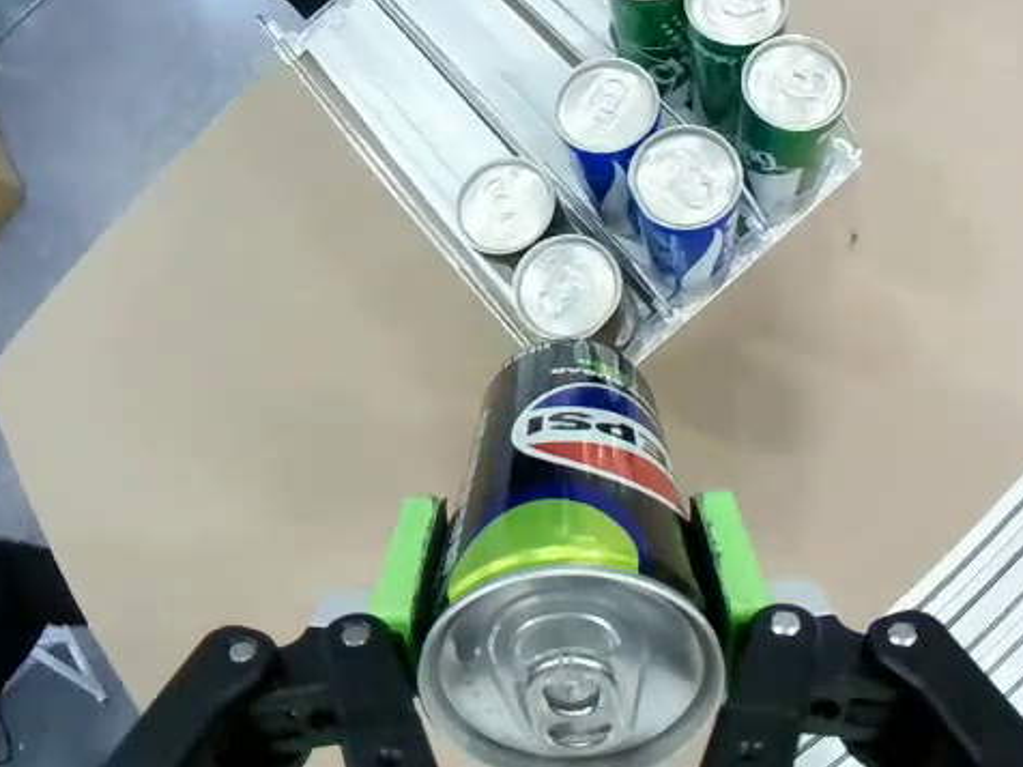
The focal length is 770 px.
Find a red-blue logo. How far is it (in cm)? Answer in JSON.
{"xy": [596, 430], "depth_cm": 14.6}
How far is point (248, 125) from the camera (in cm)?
57.2
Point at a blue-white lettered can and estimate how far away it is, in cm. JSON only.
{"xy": [686, 168], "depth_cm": 35.1}
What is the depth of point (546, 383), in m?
0.168
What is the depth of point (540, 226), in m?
0.375
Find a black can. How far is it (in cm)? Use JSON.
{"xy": [572, 591], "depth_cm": 10.4}
